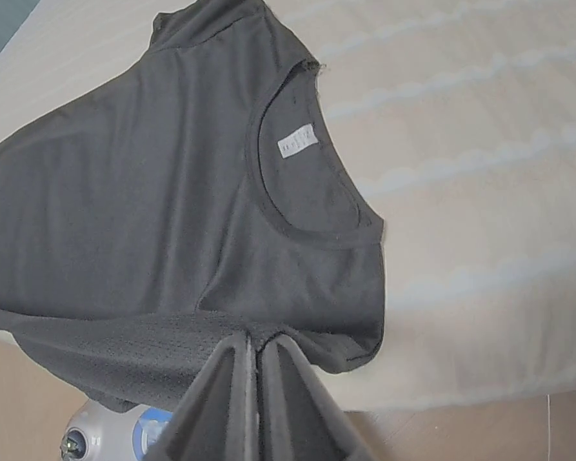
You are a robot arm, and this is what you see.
Prompt: How much distance separates the camera from the surface at [307, 316] (millimeters)? Just the number.
Response: 214

Prompt: The surface at [307, 316] and the surface at [3, 309]: distance (millimeters)? Just the number.
Response: 348

Prompt: quick q: the surface at [3, 309] farther from cam than the surface at [487, 279]? Yes or no?
Response: Yes

Prompt: Is the surface at [228, 226] more in the foreground than the surface at [322, 53]? Yes or no?
Response: Yes

Prompt: If you measured straight from the surface at [228, 226] to the surface at [222, 115] with a ruler, what would you get (millimeters)? Just the number.
Response: 116

